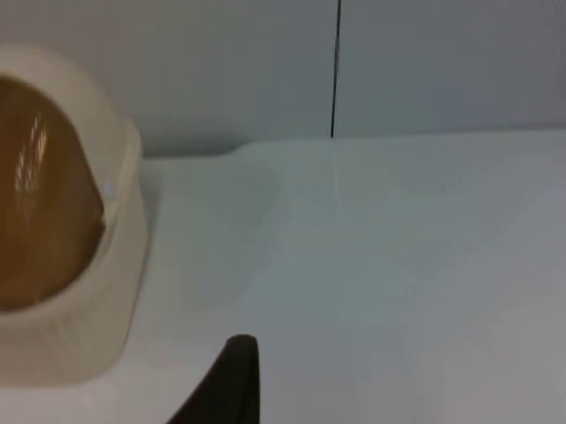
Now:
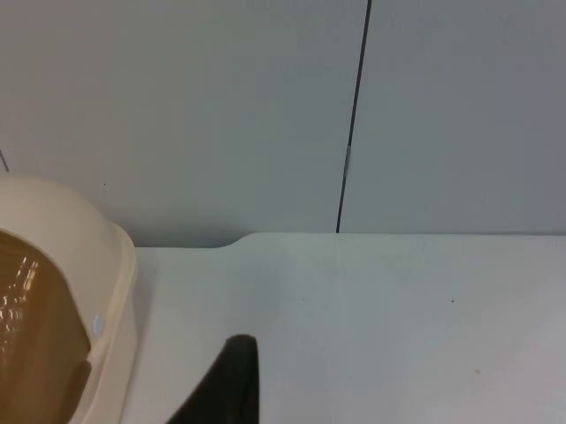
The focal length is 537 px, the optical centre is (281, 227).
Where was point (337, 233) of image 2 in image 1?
[332, 138]
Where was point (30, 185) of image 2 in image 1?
[38, 56]
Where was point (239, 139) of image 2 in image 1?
[232, 38]
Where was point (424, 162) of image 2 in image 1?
[411, 55]
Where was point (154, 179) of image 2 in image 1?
[154, 87]
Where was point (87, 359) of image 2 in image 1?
[102, 218]
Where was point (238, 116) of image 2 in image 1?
[230, 12]
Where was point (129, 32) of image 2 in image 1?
out of view
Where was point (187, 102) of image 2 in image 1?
out of view
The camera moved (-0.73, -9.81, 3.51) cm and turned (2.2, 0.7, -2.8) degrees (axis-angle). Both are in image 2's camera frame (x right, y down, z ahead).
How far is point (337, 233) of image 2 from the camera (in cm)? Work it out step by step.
Same point in image 1: (332, 138)
Lens distortion: small
Corrected for the turn = (332, 138) rotated by (-2.2, -0.7, 2.8) degrees = (329, 162)
Shift in y = 162 − 233 = -71 px
Pixels from centre = 162 − 227 = -65 px
Depth = (focal length × move down − pixels from centre × move ahead) ÷ shift = (537 × (-9.81) − (-65) × 3.51) ÷ (-71) = (-5267.97 − (-228.15)) ÷ (-71) = -5039.82 ÷ (-71) = 71.0 cm
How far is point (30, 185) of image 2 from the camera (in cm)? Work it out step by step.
Same point in image 1: (38, 56)
Lens distortion: small
Corrected for the turn = (38, 56) rotated by (-2.2, -0.7, 2.8) degrees = (41, 66)
Shift in y = 66 − 185 = -119 px
Pixels from centre = 66 − 227 = -161 px
Depth = (focal length × move down − pixels from centre × move ahead) ÷ shift = (537 × (-9.81) − (-161) × 3.51) ÷ (-119) = (-5267.97 − (-565.11)) ÷ (-119) = -4702.86 ÷ (-119) = 39.5 cm
